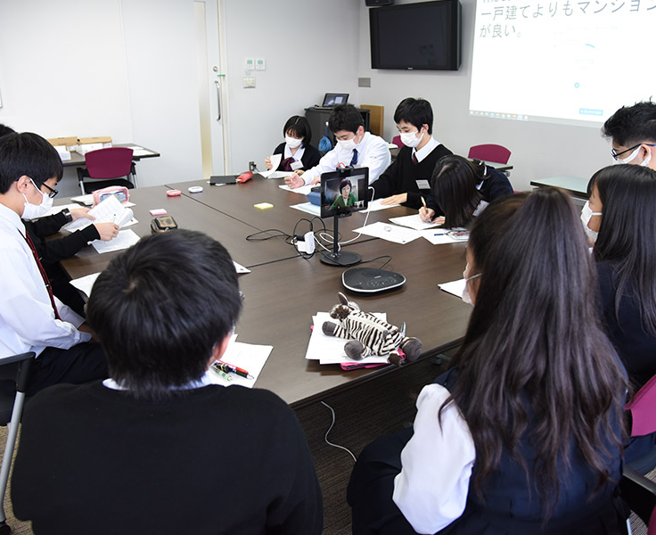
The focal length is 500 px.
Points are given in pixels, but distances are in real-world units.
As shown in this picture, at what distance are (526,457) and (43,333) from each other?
56.6 inches

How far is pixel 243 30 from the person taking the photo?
5.55 metres

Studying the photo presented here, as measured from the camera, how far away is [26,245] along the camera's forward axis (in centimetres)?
167

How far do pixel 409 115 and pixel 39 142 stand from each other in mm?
2068

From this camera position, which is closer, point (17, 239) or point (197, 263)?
point (197, 263)

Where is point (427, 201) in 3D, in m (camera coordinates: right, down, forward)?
(0.55, -0.37, 2.79)

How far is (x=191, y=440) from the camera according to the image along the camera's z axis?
28.4 inches

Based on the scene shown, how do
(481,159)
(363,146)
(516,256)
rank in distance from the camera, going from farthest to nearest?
(481,159), (363,146), (516,256)

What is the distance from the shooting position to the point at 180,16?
5.13 m

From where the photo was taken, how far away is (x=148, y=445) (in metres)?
0.71

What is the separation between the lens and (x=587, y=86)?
13.2 feet

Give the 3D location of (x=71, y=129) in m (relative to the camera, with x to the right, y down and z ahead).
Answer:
(-2.51, -1.35, 4.89)

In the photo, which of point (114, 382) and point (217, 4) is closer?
point (114, 382)

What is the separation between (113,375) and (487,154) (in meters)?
4.25

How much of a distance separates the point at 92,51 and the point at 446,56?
3.48 m

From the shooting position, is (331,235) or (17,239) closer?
(17,239)

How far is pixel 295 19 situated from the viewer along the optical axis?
589 cm

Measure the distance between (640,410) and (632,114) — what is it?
175 cm

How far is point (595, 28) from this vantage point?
3.88m

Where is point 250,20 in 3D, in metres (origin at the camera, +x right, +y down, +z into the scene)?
(-0.87, -2.75, 5.56)

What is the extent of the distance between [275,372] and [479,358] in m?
0.63

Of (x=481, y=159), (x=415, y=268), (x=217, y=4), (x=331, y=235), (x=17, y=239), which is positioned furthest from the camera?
(x=217, y=4)

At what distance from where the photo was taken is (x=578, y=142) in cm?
425
